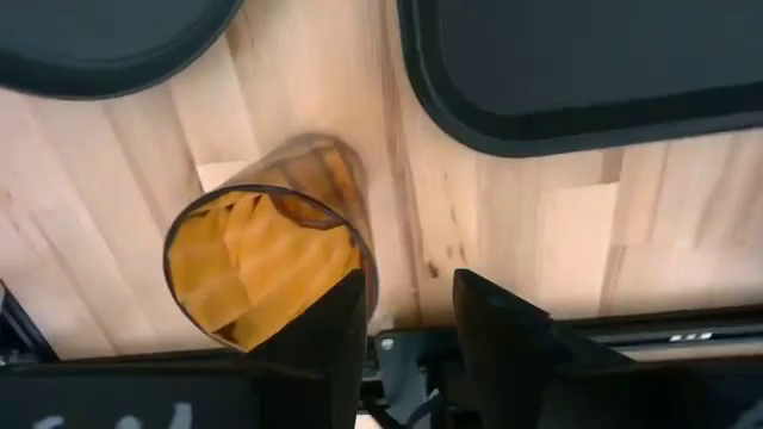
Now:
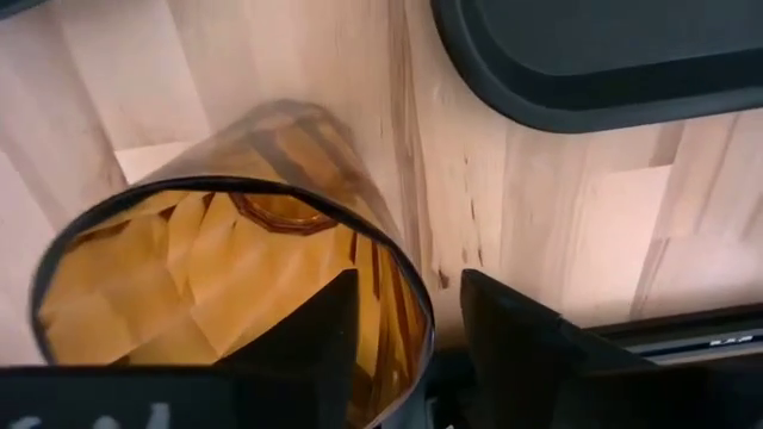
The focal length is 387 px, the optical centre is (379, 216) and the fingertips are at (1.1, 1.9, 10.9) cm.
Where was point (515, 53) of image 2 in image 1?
[473, 97]
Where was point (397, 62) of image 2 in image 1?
[389, 106]
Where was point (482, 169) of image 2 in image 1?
[458, 184]
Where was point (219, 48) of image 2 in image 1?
[267, 98]
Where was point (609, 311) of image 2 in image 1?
[579, 307]
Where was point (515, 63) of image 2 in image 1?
[473, 106]
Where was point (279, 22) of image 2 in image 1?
[307, 82]
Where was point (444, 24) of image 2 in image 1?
[412, 78]
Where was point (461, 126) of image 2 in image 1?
[440, 151]
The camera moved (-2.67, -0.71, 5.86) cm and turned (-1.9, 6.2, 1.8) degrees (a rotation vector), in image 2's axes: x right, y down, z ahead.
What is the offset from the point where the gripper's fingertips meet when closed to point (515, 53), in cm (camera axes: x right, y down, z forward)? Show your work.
Match in image 1: (473, 97)
Lens distortion: small
Corrected for the turn = (473, 97) rotated by (1.9, -6.2, -1.8) degrees = (426, 83)
Disparity in x = 426 - 515 = -89 px
Pixels from centre = 426 - 379 = 47 px
Depth = (focal length × move right - pixels from centre × move ahead) / disparity = (387 × (-2.67) - 47 × 5.86) / (-89) = (-1033.29 - 275.42) / (-89) = -1308.71 / (-89) = 14.7 cm
Right of the camera = (x - centre x) × depth / focal length = (515 - 379) × 14.7 / 387 = 5.2 cm
Down from the camera = (y - centre y) × depth / focal length = (53 - 216) × 14.7 / 387 = -6.2 cm
From the fingertips = (right, down, depth) - fingertips = (5.2, -6.2, 14.7) - (1.1, 1.9, 10.9) = (4.1, -8.1, 3.8) cm
Would closing now pinch that exact spot? no
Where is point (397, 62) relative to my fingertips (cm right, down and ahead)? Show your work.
Match in image 1: (389, 106)
Lens distortion: small
Corrected for the turn = (389, 106) rotated by (1.9, -6.2, -1.8) degrees = (343, 92)
Disparity in x = 343 - 397 = -54 px
Pixels from centre = 343 - 379 = -36 px
Depth = (focal length × move right - pixels from centre × move ahead) / disparity = (387 × (-2.67) - (-36) × 5.86) / (-54) = (-1033.29 - (-210.96)) / (-54) = -822.33 / (-54) = 15.2 cm
Right of the camera = (x - centre x) × depth / focal length = (397 - 379) × 15.2 / 387 = 0.7 cm
Down from the camera = (y - centre y) × depth / focal length = (62 - 216) × 15.2 / 387 = -6.0 cm
From the fingertips = (right, down, depth) - fingertips = (0.7, -6.0, 15.2) - (1.1, 1.9, 10.9) = (-0.4, -7.9, 4.3) cm
Would closing now pinch that exact spot? no
